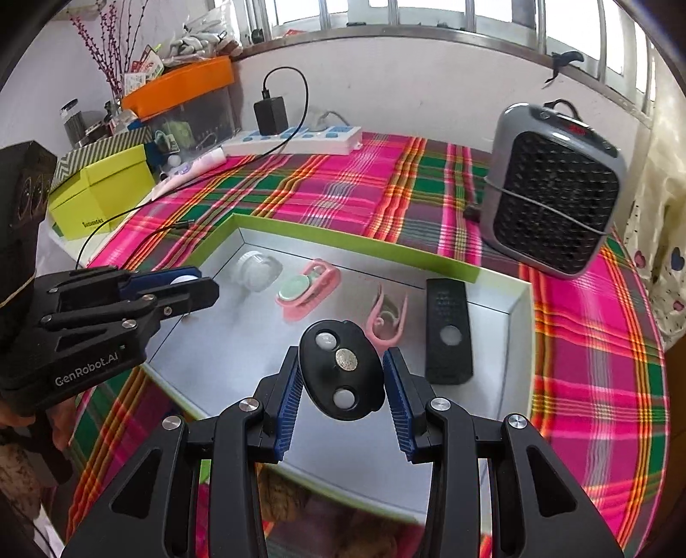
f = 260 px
### What distance is pixel 222,159 from the camera at in centimetres? Roughly is fine. Don't use digits.
Thirty-eight centimetres.

### So how far away from us is the white power strip at pixel 296,140 in this picture in centimetres? Roughly is fine. Don't use digits.
Thirty-six centimetres.

### Tell me which of the small white jar at pixel 255,271 and the black oval key fob at pixel 340,375 is more distant from the lens.
The small white jar.

### I'm checking: the grey mini heater at pixel 553,188 further than 6 centimetres from the camera? (Y/N)
Y.

### What's the range from the camera to the black remote at pixel 447,331 in centimetres? Roughly is fine. Don't use digits.
Fourteen centimetres.

### What distance is pixel 517,171 from the camera at in centimetres? Roughly is fine. Don't use digits.
Fourteen centimetres.

